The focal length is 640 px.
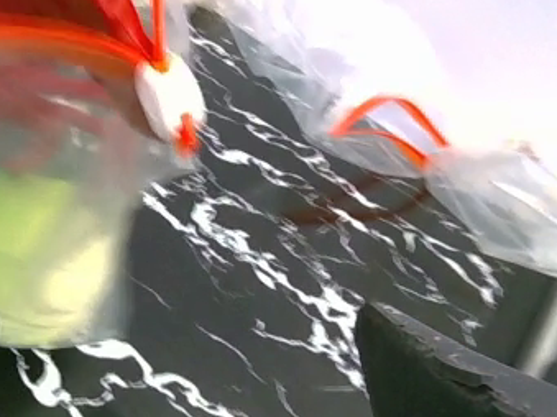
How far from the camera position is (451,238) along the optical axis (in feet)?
1.876

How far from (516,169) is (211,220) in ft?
0.713

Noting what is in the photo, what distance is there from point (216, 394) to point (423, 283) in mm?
213

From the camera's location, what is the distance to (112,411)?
33.8 centimetres

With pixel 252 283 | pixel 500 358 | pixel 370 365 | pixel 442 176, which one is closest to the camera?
pixel 370 365

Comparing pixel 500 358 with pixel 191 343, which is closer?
pixel 191 343

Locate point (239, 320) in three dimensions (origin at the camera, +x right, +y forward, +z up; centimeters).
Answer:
(-2.6, 41.7, -7.4)

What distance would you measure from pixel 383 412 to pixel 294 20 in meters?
0.521

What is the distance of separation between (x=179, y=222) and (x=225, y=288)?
2.44 inches

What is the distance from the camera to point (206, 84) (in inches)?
23.42

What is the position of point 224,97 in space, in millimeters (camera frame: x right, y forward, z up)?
(-50, 590, 101)

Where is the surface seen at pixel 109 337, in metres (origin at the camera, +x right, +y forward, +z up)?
(-0.101, 0.369, -0.077)

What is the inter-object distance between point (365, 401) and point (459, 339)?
0.380 meters

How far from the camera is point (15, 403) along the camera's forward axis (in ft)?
1.043

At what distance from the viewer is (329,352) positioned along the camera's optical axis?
43.0cm

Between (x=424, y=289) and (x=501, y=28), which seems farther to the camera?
(x=501, y=28)

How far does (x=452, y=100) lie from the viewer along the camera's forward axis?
661mm

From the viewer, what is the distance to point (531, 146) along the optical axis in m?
0.472

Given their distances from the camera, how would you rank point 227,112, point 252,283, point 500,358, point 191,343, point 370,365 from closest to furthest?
point 370,365, point 191,343, point 252,283, point 500,358, point 227,112

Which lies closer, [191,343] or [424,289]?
[191,343]

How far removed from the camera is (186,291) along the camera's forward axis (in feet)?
1.368

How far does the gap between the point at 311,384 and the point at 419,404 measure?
312 mm

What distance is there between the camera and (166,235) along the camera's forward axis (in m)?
0.445
